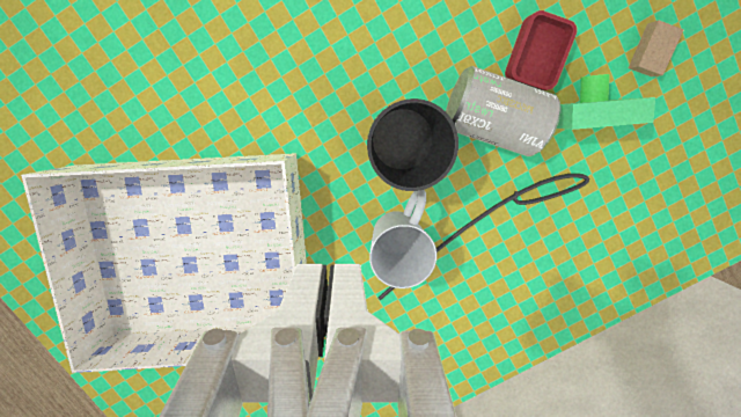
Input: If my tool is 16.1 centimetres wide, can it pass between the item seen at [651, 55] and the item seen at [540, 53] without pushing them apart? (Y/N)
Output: N
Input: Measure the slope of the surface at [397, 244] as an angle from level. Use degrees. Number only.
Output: 0
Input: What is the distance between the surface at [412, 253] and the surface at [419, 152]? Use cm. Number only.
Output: 13.1
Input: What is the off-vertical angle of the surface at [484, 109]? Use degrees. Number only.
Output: 80
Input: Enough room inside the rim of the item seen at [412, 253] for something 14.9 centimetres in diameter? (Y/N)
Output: N
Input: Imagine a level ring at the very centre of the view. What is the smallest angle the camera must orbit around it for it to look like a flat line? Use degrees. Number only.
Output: 77
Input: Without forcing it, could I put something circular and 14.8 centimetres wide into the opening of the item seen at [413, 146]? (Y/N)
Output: N
